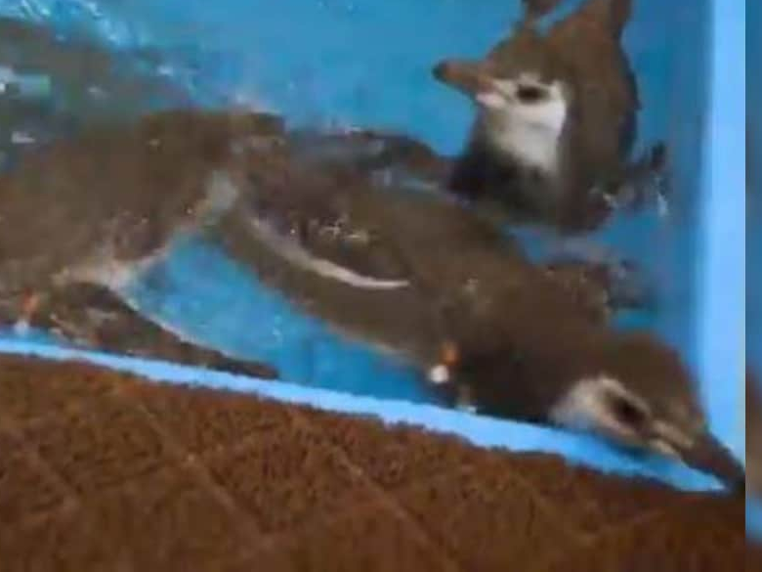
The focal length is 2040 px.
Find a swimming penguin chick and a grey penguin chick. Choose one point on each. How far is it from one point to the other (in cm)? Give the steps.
Swimming penguin chick: pixel (29, 228), depth ≈ 187.9 cm
Grey penguin chick: pixel (464, 309), depth ≈ 183.6 cm
Difference in the image plane ≈ 40.2 cm
Depth difference = 187.9 - 183.6 = 4.3 cm
Straight-line distance = √(difference in the image plane² + depth difference²) = √(40.2² + 4.3²) = 40.4 cm
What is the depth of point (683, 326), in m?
1.761
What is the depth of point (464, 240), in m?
1.848
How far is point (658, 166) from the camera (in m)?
1.802
